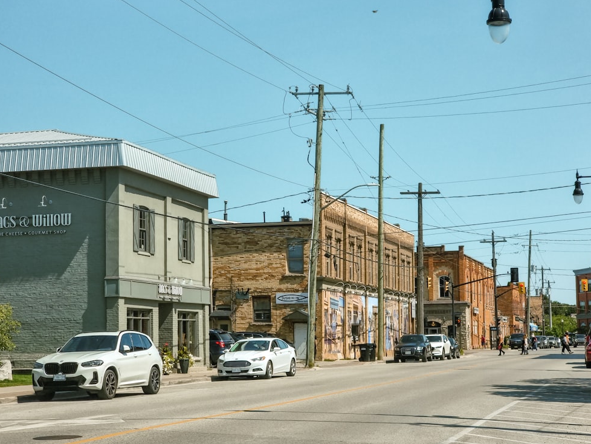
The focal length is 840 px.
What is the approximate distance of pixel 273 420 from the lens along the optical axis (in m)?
14.3

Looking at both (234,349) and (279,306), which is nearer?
(234,349)

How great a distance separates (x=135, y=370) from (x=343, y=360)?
108 feet

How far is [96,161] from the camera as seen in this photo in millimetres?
30494

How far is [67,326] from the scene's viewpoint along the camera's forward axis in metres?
30.6

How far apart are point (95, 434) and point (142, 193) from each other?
20.8 m

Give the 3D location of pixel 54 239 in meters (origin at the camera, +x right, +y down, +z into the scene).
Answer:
(-8.97, 0.66, 31.27)

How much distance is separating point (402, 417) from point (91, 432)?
545 cm

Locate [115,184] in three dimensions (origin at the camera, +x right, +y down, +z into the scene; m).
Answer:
(-6.56, -1.36, 30.70)

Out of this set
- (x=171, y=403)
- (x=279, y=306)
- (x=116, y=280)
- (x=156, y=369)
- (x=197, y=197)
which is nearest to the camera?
(x=171, y=403)

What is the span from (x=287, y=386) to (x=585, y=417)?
1088cm

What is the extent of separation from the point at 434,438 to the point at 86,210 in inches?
853

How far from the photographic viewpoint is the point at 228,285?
51.2 meters

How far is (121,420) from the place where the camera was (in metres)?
14.4

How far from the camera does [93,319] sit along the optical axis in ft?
99.6

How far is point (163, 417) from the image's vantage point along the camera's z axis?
48.8ft

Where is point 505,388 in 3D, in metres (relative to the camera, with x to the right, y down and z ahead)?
(5.75, 4.54, 23.00)

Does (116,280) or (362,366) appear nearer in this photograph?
(116,280)

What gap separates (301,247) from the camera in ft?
166

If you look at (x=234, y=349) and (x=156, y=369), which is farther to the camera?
(x=234, y=349)

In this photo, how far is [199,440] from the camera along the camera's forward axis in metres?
11.6

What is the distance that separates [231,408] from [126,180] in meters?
16.2

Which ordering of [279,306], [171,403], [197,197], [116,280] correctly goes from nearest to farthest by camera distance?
[171,403] → [116,280] → [197,197] → [279,306]
